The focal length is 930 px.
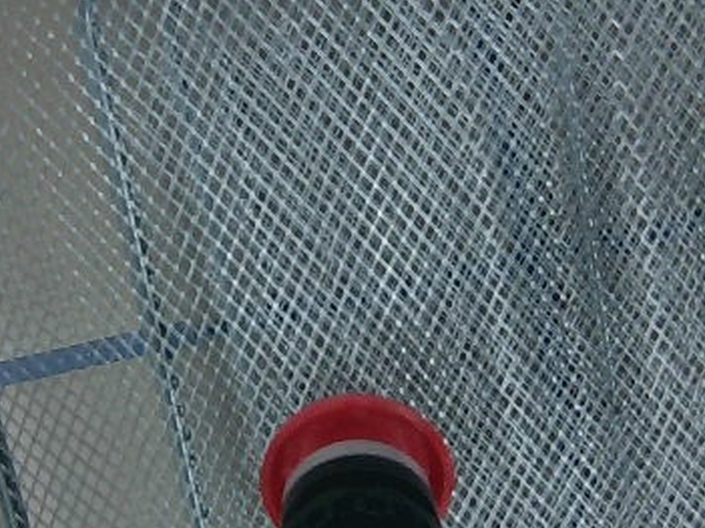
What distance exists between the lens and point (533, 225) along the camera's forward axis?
0.964 feet

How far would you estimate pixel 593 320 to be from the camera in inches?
11.69

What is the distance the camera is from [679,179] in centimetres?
29.5

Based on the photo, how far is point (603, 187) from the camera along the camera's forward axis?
29.4 centimetres

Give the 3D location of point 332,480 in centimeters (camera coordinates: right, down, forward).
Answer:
(-0.4, 4.1, 17.7)

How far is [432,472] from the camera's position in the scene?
0.644 feet

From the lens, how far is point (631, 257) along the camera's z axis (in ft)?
0.973

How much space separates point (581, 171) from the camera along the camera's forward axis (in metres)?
0.293

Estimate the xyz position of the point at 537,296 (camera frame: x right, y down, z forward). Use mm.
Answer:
(58, 10, 296)

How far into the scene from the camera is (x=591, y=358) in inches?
11.71

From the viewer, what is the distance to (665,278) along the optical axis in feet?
0.975

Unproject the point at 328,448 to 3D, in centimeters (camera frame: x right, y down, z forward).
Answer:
(-0.5, 3.8, 19.0)
